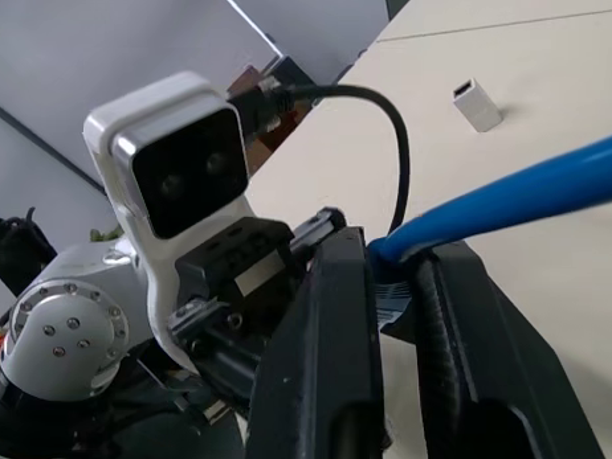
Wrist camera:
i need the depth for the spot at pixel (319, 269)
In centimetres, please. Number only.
7.7

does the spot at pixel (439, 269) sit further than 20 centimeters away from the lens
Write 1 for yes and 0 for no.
0

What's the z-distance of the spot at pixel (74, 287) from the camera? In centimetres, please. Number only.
24.2

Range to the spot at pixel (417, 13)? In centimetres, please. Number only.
64.1

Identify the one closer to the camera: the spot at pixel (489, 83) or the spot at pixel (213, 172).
spot at pixel (213, 172)

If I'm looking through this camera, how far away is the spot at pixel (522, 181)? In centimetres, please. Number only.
6.0

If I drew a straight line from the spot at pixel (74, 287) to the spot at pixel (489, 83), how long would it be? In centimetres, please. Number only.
32.8

